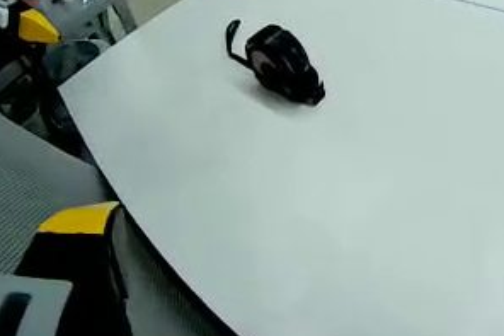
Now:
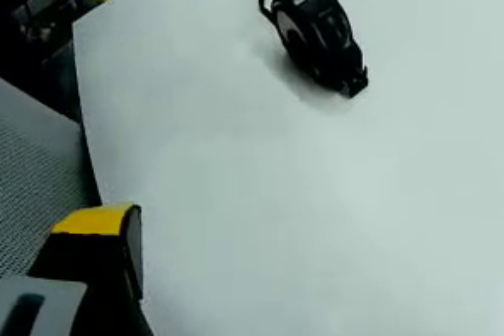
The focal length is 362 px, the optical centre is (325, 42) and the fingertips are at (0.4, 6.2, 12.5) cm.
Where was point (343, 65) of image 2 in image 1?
[305, 83]
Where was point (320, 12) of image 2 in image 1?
[285, 46]
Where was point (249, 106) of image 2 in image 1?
[237, 125]
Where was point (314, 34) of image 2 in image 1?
[283, 63]
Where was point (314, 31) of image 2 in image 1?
[283, 61]
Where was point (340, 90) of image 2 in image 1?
[306, 101]
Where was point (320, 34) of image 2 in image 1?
[288, 62]
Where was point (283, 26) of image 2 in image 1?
[257, 61]
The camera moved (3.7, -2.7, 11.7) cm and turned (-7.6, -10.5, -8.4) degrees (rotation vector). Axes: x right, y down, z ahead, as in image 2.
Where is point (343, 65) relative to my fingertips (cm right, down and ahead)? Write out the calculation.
In image 1: (305, 83)
Lens distortion: small
Without the rotation = (305, 83) rotated by (7.6, 10.5, 8.4) degrees = (369, 36)
Disparity in y = 36 - 65 = -29 px
Pixels from centre = 36 - 42 = -6 px
Depth = (focal length * move down - pixels from centre * move ahead) / disparity = (362 * (-2.7) - (-6) * 11.7) / (-29) = (-977.4 - (-70.2)) / (-29) = -907.2 / (-29) = 31.3 cm
Right of the camera = (x - centre x) * depth / focal length = (343 - 325) * 31.3 / 362 = 1.6 cm
Down from the camera = (y - centre y) * depth / focal length = (65 - 42) * 31.3 / 362 = 2.0 cm
Offset = (right, down, depth) - fingertips = (1.6, 2.0, 31.3) - (0.4, 6.2, 12.5) = (1.2, -4.2, 18.8) cm
Between the fingers? no
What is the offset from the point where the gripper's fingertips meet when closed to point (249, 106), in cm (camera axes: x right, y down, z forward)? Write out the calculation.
In image 1: (237, 125)
Lens distortion: small
Without the rotation = (237, 125) rotated by (7.6, 10.5, 8.4) degrees = (299, 66)
Disparity in x = 299 - 249 = 50 px
Pixels from centre = 299 - 325 = -26 px
Depth = (focal length * move right - pixels from centre * move ahead) / disparity = (362 * 3.7 - (-26) * 11.7) / 50 = (1339.4 - (-304.2)) / 50 = 1643.6 / 50 = 32.9 cm
Right of the camera: about -7.1 cm
Down from the camera: about 6.0 cm
Offset = (right, down, depth) - fingertips = (-7.1, 6.0, 32.9) - (0.4, 6.2, 12.5) = (-7.5, -0.2, 20.4) cm
Between the fingers? no
